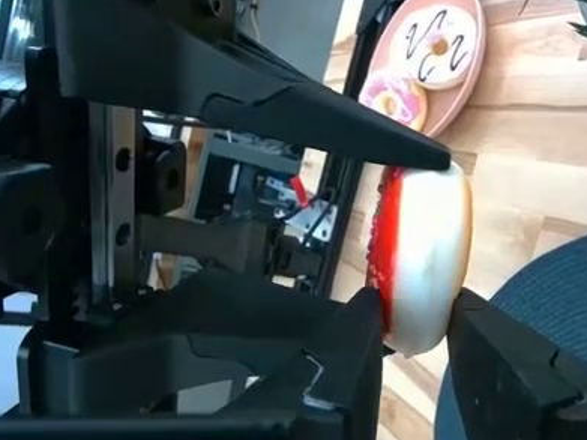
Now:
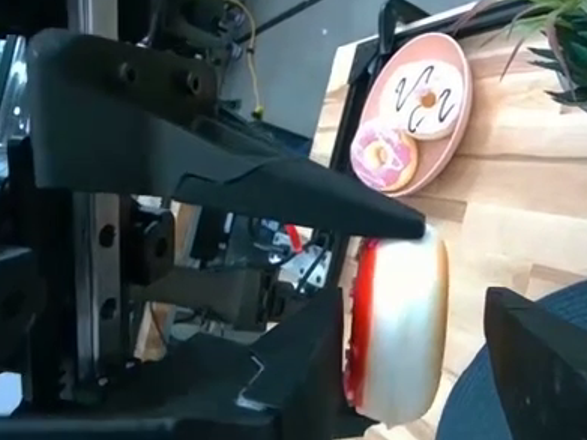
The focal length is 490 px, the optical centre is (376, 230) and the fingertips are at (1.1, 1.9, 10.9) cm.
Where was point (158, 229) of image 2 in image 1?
[170, 158]
